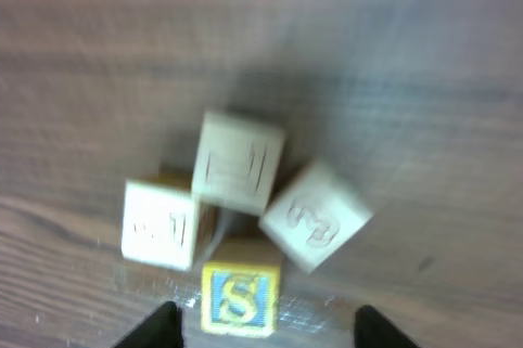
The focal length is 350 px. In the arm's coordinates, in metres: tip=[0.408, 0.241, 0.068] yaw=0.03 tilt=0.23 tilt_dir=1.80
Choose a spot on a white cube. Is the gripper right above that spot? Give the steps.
White cube: at (317, 213)
Spot straight below the gripper: (282, 256)
Error right in the picture ≈ 0.013 m
Error up in the picture ≈ 0.021 m
Picture right, in the arm's axes = (cos(yaw), sin(yaw)) = (cos(0.03), sin(0.03)) = (1.000, 0.030)
Picture up, in the arm's axes = (-sin(yaw), cos(yaw)) = (-0.030, 1.000)
Move = error right * picture right + error up * picture up = 0.013 * (1.000, 0.030) + 0.021 * (-0.030, 1.000) = (0.012, 0.021) m
Target = tip + move = (0.408, 0.241) + (0.012, 0.021) = (0.420, 0.262) m
Distance to move = sqrt(0.012^2 + 0.021^2) = 0.024 m
Lined up (within 0.02 m)? 0.024 >= 0.02, so no
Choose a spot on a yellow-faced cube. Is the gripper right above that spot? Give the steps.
Yellow-faced cube: at (242, 269)
Spot straight below the gripper: (282, 256)
Error right in the picture ≈ -0.015 m
Error up in the picture ≈ -0.003 m
Picture right, in the arm's axes = (cos(yaw), sin(yaw)) = (cos(0.03), sin(0.03)) = (1.000, 0.030)
Picture up, in the arm's axes = (-sin(yaw), cos(yaw)) = (-0.030, 1.000)
Move = error right * picture right + error up * picture up = -0.015 * (1.000, 0.030) + (-0.003) * (-0.030, 1.000) = (-0.015, -0.003) m
Target = tip + move = (0.408, 0.241) + (-0.015, -0.003) = (0.393, 0.238) m
Distance to move = sqrt((-0.015)^2 + (-0.003)^2) = 0.015 m
Lined up (within 0.02 m)? 0.015 < 0.02, so yes
